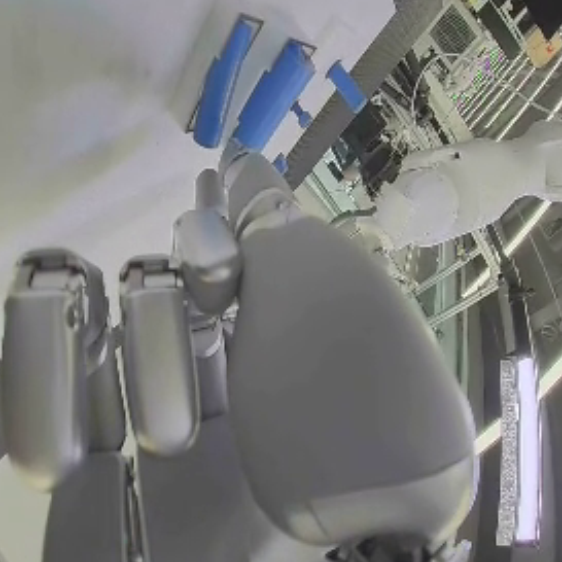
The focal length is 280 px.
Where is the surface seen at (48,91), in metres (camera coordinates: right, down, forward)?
(-0.074, -0.046, 0.060)

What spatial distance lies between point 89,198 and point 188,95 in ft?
0.212

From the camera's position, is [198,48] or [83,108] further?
[198,48]

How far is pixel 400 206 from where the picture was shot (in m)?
0.362

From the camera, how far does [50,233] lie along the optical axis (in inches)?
4.23

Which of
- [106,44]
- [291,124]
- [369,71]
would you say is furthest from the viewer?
[369,71]

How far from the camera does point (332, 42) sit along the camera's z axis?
195 millimetres

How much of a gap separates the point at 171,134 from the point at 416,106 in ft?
2.488

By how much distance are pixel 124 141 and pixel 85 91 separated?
36 mm

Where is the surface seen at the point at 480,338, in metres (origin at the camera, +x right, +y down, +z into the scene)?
(1.791, 0.460, 2.128)

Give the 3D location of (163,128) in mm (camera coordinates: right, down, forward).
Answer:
(-61, -62, 126)

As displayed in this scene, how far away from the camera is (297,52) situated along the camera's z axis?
124mm

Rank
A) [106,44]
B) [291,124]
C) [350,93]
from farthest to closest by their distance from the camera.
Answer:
[291,124], [350,93], [106,44]

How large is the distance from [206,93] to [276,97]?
0.143 feet

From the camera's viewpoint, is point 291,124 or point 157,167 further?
point 291,124

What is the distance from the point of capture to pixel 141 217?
0.175m

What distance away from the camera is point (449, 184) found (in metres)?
0.349

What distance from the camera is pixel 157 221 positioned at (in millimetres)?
202

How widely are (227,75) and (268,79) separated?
0.114 feet

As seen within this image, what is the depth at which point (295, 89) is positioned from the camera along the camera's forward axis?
0.136 meters

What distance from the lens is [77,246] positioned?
0.134 metres

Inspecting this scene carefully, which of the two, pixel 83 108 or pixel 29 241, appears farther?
pixel 29 241

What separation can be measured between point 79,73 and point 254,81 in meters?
0.089
